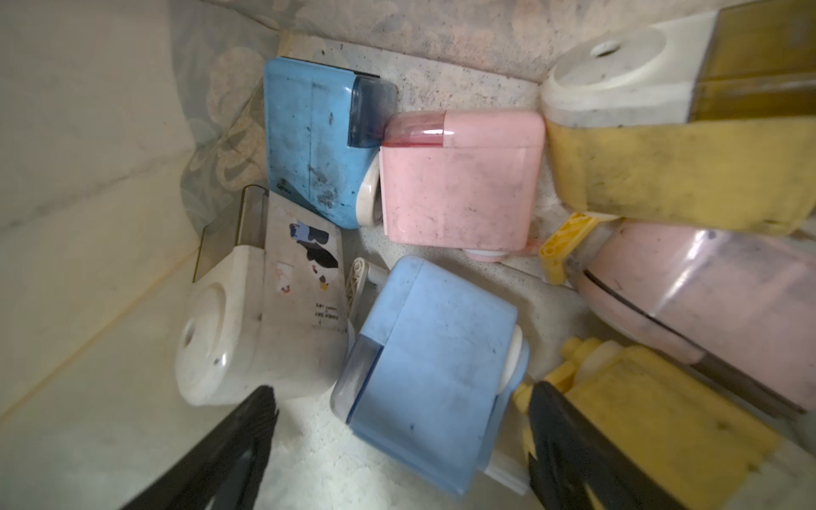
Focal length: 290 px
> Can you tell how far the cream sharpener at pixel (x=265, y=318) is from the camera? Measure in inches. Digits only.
4.6
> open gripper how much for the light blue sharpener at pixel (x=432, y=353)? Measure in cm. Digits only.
7.5
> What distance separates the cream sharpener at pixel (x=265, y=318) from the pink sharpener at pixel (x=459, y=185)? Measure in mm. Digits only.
104
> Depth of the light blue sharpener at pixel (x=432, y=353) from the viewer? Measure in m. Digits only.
0.123
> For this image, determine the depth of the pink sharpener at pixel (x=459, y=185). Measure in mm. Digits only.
139
